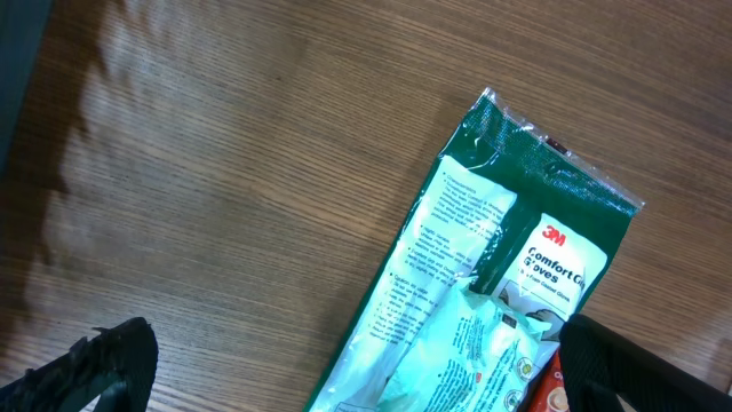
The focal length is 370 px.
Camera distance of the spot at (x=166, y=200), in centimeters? 22 cm or so.
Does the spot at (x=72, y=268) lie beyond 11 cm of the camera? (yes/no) Yes.
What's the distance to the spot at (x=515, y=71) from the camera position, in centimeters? Around 24 cm.
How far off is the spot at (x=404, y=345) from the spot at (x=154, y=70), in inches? approx 9 in
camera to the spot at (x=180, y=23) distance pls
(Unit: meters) About 0.21 m from the camera.
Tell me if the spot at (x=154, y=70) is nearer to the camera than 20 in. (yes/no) Yes.
